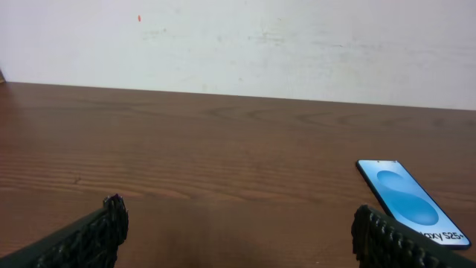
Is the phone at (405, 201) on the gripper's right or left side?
right
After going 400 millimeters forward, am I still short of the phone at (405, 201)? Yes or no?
no
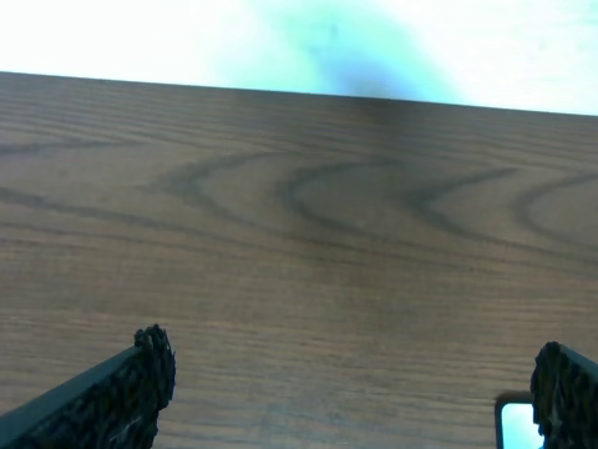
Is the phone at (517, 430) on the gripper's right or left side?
right
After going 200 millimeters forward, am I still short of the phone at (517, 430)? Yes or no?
no
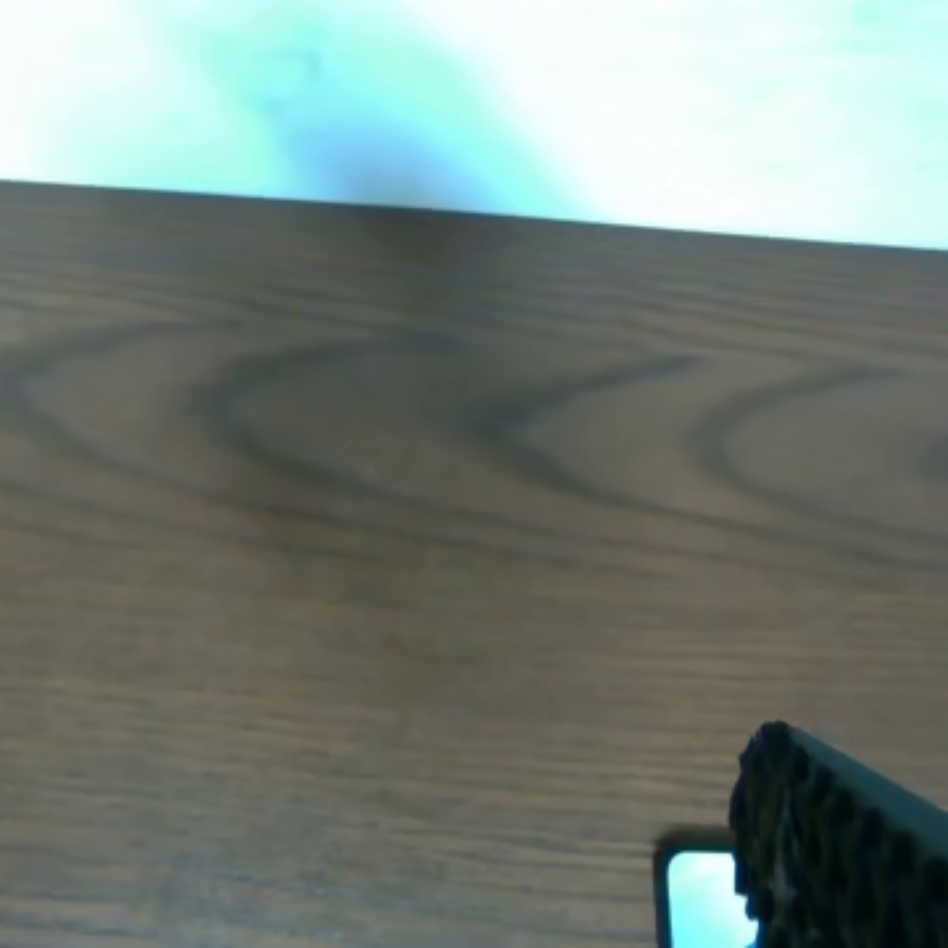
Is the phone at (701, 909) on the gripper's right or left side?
right
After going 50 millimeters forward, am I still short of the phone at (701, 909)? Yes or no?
yes
